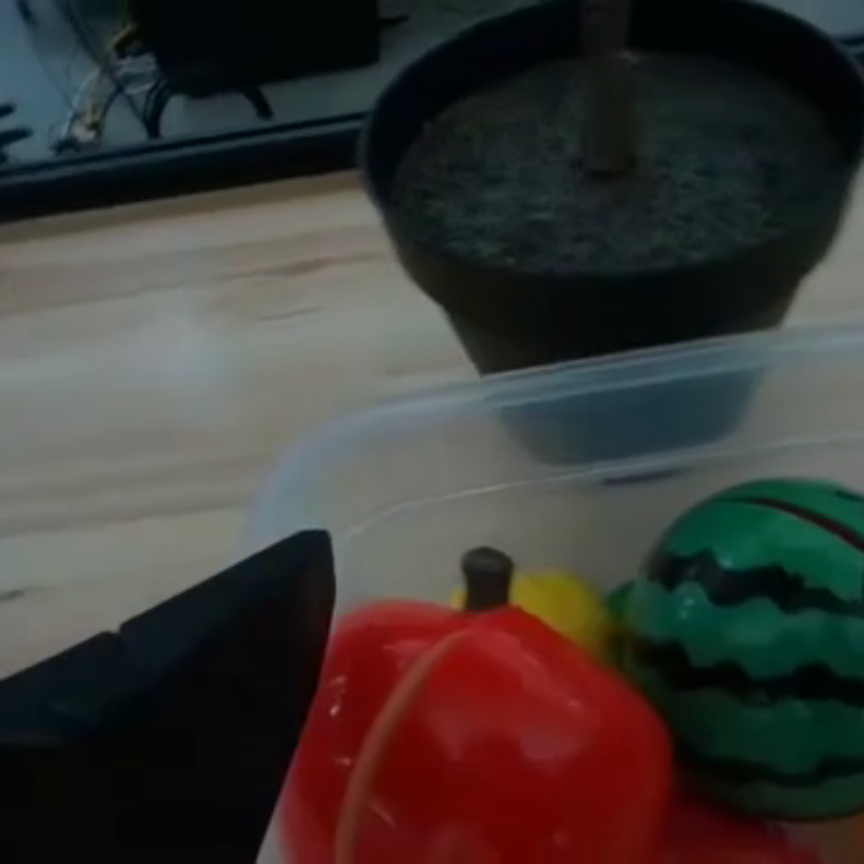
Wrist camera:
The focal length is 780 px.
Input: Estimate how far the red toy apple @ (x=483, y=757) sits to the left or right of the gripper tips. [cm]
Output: Roughly 1.6 cm to the left.
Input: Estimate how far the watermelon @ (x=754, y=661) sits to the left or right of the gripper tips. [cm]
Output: Roughly 2.4 cm to the right.
